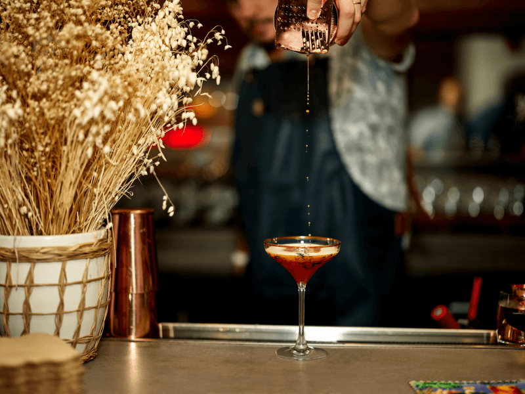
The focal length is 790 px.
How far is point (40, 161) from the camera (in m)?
0.986
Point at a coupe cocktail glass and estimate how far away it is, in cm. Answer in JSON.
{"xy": [301, 272], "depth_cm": 109.4}
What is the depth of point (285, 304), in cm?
170.8
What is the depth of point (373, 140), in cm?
167.3
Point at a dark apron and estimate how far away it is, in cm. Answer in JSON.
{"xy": [291, 196], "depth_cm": 166.6}
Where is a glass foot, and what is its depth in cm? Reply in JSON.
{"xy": [300, 353], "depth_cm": 105.4}
